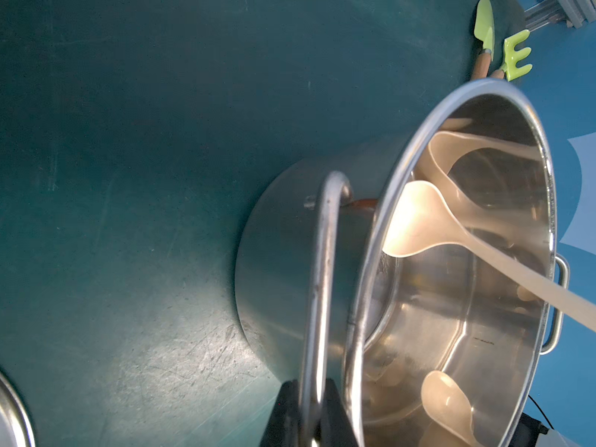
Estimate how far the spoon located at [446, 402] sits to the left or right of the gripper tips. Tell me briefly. About 5.2 inches to the right.
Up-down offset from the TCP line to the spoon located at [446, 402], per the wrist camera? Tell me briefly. About 6.6 inches down.
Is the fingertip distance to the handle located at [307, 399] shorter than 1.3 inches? yes
